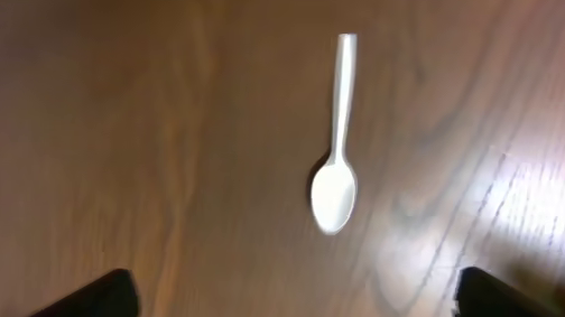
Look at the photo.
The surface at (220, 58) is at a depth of 310 millimeters.
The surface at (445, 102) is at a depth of 300 millimeters.
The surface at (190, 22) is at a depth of 307 millimeters.
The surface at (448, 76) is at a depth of 296 millimeters.
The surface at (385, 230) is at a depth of 323 millimeters.
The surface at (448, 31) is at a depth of 291 millimeters.
